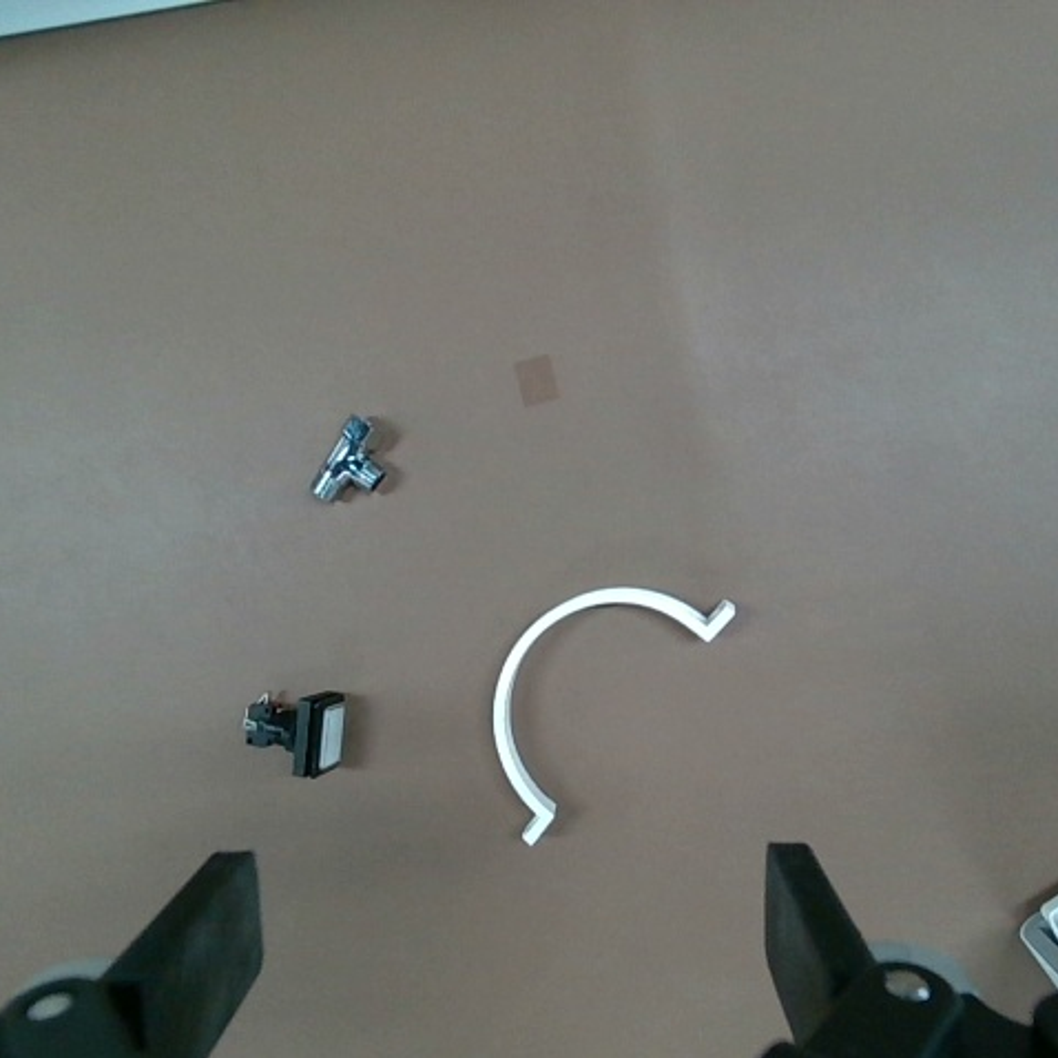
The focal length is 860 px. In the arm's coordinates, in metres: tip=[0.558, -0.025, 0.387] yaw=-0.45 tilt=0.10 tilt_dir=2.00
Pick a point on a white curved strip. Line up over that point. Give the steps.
White curved strip: pixel (616, 596)
Going straight down, the gripper lands at: (603, 621)
Offset right in the image: about 0.008 m
Offset up in the image: about 0.017 m
Image right, in the arm's axes = (cos(yaw), sin(yaw)) = (cos(-0.45), sin(-0.45)) = (0.900, -0.435)
Image up, in the arm's axes = (-sin(yaw), cos(yaw)) = (0.435, 0.900)
Move = offset right * image right + offset up * image up = 0.008 * (0.900, -0.435) + 0.017 * (0.435, 0.900) = (0.015, 0.012) m
Target = tip + move = (0.558, -0.025) + (0.015, 0.012) = (0.573, -0.013) m
Distance to move = sqrt(0.015^2 + 0.012^2) = 0.019 m
Lined up to begin with (within 0.02 m)? 0.019 < 0.02, so yes
